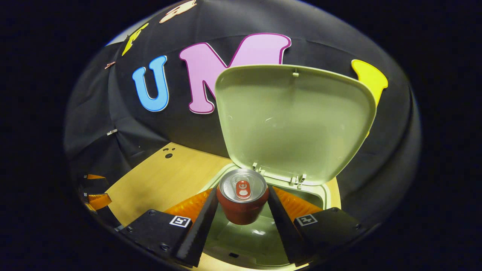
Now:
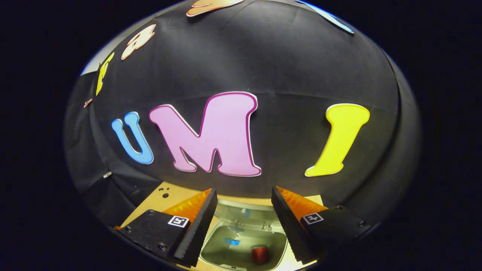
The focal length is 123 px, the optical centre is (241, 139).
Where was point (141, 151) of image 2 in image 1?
[156, 96]
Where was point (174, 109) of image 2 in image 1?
[209, 45]
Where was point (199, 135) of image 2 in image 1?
[228, 66]
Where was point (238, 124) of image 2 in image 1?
[272, 56]
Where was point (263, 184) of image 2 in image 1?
hidden
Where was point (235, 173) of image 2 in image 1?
hidden
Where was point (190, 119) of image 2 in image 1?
[223, 54]
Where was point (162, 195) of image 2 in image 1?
[165, 156]
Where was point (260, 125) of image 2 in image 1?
[292, 61]
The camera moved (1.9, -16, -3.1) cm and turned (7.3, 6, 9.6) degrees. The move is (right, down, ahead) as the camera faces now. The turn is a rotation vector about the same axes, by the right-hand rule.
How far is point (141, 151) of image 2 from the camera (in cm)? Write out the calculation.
Match in image 1: (156, 96)
Lens distortion: too large to triangulate
Depth by eye ≈ 44.2 cm
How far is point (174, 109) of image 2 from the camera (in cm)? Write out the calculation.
Match in image 1: (209, 45)
Lens distortion: too large to triangulate
Depth by eye ≈ 29.6 cm
